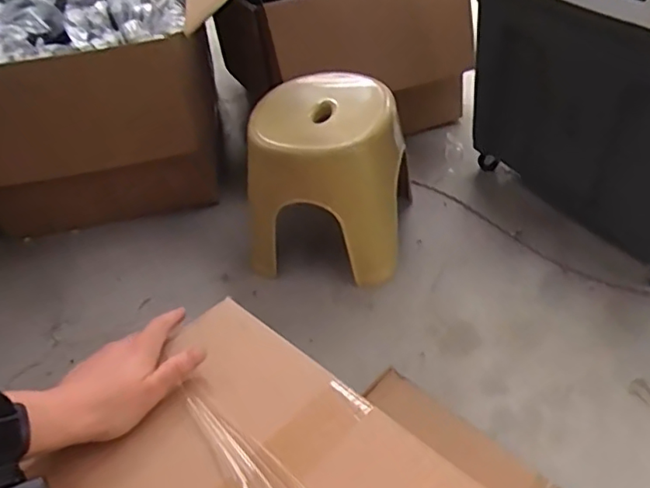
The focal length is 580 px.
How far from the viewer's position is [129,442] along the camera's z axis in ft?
1.474

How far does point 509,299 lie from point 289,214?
1.349 ft

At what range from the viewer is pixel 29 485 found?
0.396 m

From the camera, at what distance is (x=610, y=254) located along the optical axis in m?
1.018

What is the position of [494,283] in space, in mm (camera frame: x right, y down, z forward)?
(298, 69, 1008)

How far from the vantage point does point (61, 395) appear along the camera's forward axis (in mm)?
434

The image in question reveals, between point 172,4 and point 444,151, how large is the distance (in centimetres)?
74.3

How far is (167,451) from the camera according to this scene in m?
0.434

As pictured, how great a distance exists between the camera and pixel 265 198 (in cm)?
107.1

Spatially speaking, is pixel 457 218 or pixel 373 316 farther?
pixel 457 218

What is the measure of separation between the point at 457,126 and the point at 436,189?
31.0cm

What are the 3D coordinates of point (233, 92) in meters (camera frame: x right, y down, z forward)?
(-0.273, -0.453, 1.770)

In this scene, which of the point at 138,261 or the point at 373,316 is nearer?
the point at 373,316

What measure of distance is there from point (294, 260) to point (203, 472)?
2.329ft

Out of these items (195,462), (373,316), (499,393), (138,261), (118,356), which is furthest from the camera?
(138,261)

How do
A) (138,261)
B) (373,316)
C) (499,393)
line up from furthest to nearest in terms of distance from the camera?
1. (138,261)
2. (373,316)
3. (499,393)

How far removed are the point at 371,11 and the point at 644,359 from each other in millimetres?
899

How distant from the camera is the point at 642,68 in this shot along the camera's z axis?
0.822 metres

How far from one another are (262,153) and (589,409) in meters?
0.650

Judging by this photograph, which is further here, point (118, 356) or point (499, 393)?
point (499, 393)

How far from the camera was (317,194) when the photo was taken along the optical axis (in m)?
1.013

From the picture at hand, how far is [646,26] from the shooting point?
2.514ft

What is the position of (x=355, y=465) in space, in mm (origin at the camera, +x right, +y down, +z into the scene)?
(22, 160, 421)
